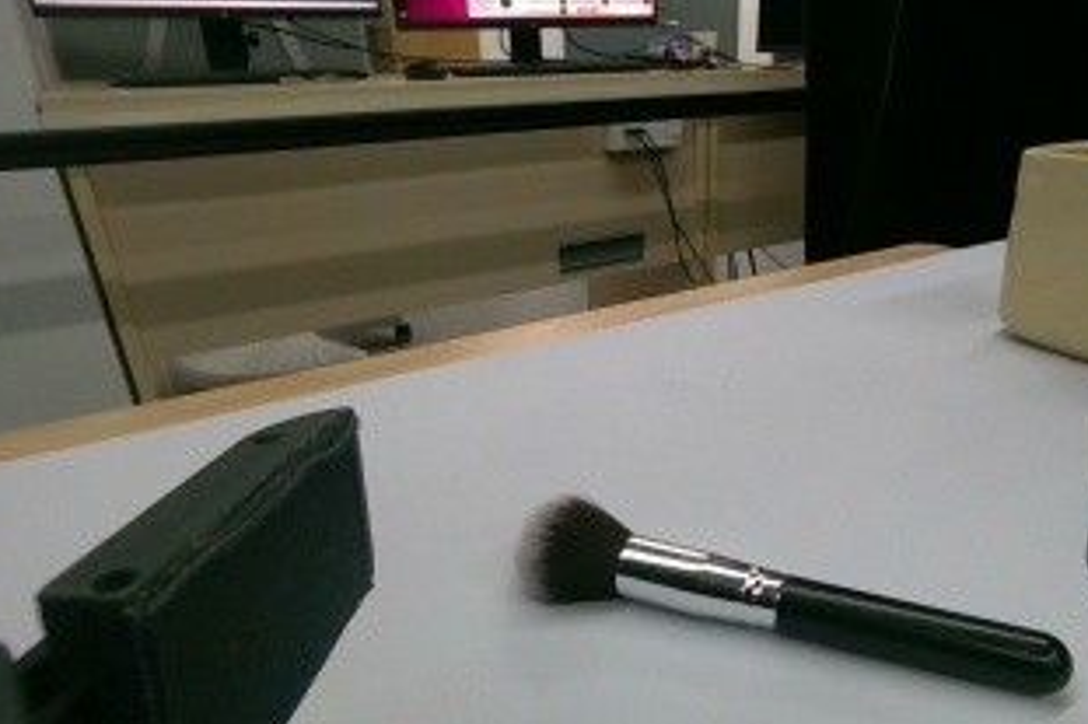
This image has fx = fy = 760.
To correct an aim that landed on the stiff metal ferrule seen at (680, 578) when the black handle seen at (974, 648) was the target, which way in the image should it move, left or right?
Right.
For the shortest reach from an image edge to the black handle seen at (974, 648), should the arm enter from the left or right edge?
Right.
